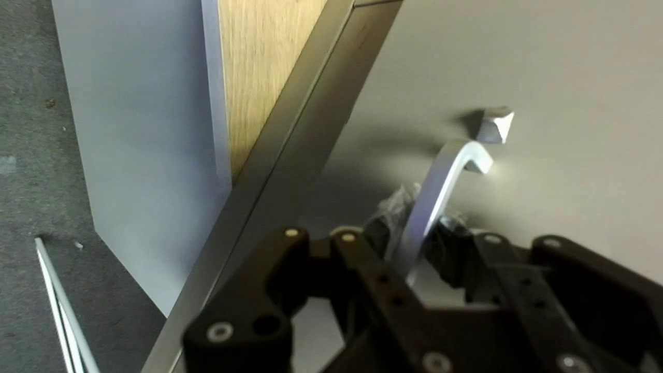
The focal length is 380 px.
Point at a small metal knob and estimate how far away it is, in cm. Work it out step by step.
Location: (495, 126)
Edges: (489, 144), (500, 107)
Size in the image = sqrt((500 - 489)**2 + (144 - 107)**2) = 39 px
True size ~ 2.0 cm
Distance = focal length * true size / size in the image = 380 * 2.0 / 39 = 19.5 cm
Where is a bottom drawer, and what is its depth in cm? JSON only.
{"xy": [549, 130], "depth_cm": 17.2}
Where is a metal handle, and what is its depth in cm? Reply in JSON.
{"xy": [445, 171], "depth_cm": 14.7}
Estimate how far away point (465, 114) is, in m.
0.203
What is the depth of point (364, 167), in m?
0.224
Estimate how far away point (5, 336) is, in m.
1.021
